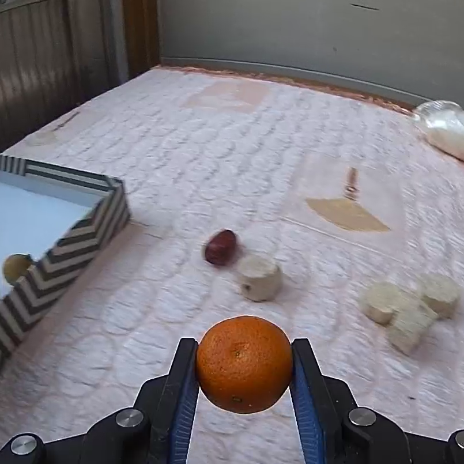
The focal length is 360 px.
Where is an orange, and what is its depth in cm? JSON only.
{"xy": [245, 364], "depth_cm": 10.2}
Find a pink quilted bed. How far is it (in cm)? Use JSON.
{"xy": [293, 174], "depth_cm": 32.9}
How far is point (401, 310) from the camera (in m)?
0.186
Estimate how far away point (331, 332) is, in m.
0.203
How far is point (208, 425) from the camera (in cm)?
16.3
